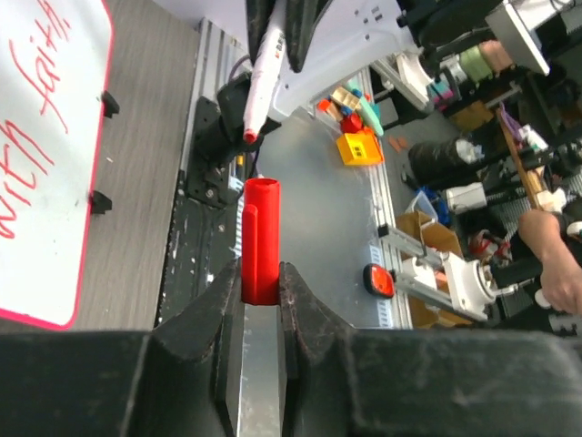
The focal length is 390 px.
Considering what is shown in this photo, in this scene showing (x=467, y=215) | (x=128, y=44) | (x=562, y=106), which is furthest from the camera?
(x=562, y=106)

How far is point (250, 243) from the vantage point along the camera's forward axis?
0.118 meters

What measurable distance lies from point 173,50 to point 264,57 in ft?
1.929

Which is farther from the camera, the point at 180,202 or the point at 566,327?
the point at 566,327

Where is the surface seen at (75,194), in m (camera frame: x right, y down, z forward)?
(-0.224, -0.025, 0.394)

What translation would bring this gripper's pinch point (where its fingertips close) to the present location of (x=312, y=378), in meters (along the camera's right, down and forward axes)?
(0.015, 0.000, -0.101)

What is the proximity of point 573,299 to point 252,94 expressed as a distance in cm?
95.3

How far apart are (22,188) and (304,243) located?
47.8 cm

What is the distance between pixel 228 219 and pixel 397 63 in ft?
3.560

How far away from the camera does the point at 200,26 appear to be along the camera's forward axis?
760mm

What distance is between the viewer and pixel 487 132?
482.2cm

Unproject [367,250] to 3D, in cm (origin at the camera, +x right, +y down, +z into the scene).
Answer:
(16.4, 7.0, 86.0)

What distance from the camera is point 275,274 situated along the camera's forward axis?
12.3 centimetres

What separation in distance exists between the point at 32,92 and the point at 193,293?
29.3 cm

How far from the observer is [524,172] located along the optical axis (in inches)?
105.32

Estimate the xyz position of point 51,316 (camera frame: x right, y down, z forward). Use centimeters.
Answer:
(-21.4, 8.8, 33.5)

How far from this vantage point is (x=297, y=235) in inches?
27.92

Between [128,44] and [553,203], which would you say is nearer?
[128,44]

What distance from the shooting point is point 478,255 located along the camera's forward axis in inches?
147.49

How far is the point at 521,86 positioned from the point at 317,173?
4896mm

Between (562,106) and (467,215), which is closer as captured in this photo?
(467,215)

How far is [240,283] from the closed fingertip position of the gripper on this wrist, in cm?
3.0

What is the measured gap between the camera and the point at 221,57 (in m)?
0.756

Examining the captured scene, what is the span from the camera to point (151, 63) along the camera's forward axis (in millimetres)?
613

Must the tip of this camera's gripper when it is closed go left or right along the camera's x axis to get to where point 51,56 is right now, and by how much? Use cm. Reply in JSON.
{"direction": "left", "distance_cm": 21.9}

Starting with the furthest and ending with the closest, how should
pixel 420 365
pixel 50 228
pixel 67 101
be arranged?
pixel 67 101 → pixel 50 228 → pixel 420 365

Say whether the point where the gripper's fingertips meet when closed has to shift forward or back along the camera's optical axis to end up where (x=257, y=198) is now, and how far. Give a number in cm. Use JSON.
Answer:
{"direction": "back", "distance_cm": 3.4}
